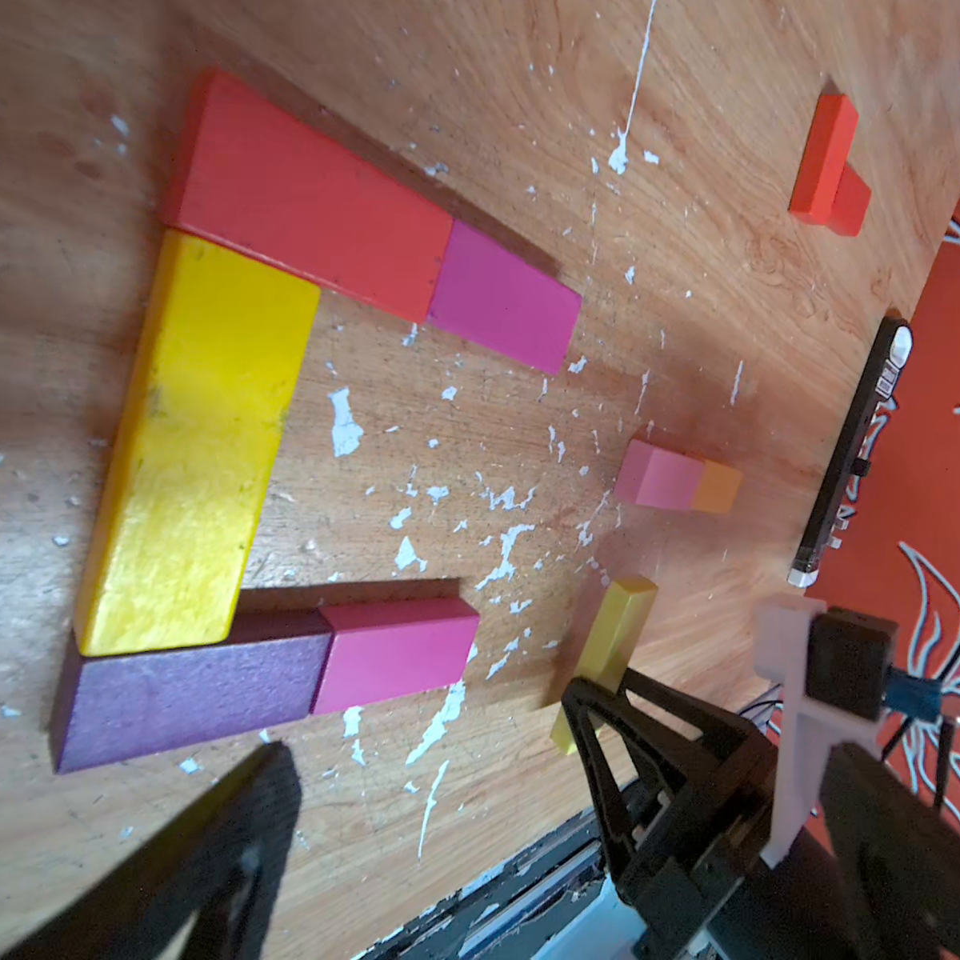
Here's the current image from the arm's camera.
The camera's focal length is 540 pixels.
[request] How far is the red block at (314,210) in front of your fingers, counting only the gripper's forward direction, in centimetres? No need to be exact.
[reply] 7
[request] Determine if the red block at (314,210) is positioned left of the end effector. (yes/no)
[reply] Yes.
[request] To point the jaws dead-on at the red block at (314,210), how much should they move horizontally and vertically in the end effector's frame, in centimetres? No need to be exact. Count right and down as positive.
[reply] (-6, -8)
